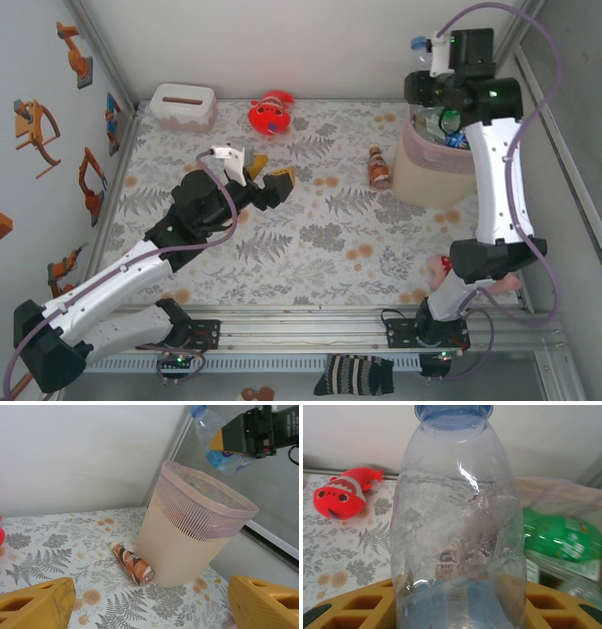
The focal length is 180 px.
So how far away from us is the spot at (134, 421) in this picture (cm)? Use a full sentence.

In this image, the depth of the spot at (134, 421) is roughly 66.7 cm.

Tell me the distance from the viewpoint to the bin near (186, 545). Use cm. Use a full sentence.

The camera is separated from the bin near (186, 545) by 45.0 cm.

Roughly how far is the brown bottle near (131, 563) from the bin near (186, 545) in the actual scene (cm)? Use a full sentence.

The vector from the brown bottle near (131, 563) to the bin near (186, 545) has a length of 15.9 cm.

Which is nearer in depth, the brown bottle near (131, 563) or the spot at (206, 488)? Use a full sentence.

Depth-wise, of the brown bottle near (131, 563) and the spot at (206, 488), the nearer is the brown bottle near (131, 563).

